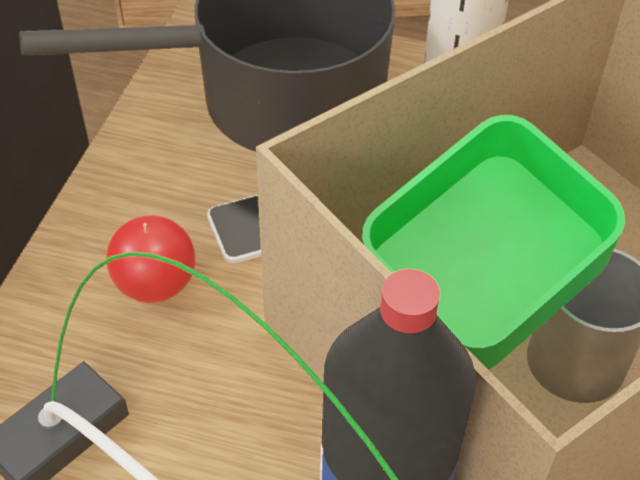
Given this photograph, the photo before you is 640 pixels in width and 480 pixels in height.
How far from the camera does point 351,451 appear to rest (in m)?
0.573

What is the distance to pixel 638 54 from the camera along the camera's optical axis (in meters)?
0.907

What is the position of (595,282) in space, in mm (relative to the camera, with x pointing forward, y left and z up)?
(834, -231, -36)

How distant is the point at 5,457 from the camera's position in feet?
2.495

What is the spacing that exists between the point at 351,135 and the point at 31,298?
13.37 inches

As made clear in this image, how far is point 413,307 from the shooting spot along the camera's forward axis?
0.507m

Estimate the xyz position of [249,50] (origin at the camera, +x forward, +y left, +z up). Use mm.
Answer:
(1117, 79, 213)

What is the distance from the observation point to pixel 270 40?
1129 mm

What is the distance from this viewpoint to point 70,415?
2.101 feet

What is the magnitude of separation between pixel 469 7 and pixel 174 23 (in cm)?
36.9

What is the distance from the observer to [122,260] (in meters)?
0.845

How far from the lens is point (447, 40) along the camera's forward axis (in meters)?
0.999

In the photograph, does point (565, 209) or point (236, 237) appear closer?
point (565, 209)

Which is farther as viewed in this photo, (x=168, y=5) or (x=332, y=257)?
(x=168, y=5)

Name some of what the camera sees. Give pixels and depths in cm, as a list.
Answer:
- pot (264,42): 112.7 cm
- bottle (397,388): 53.3 cm

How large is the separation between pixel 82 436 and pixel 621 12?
1.958 feet

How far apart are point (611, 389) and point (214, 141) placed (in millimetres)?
465

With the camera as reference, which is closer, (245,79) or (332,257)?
(332,257)
